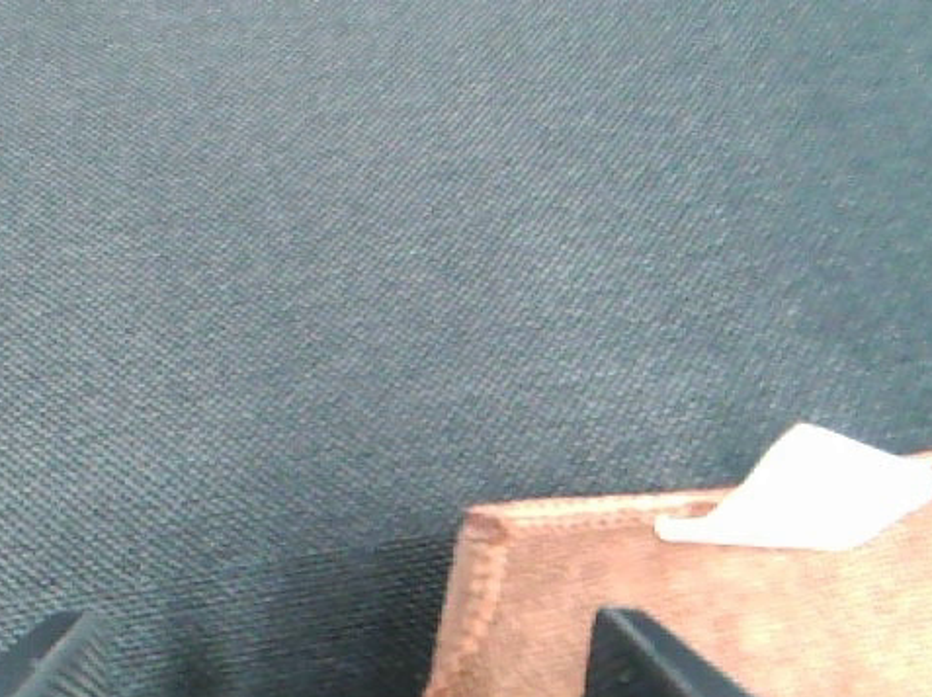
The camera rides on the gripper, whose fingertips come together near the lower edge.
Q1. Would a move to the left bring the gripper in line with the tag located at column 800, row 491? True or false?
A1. False

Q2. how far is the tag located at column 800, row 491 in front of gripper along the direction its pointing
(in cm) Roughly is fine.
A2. 6 cm

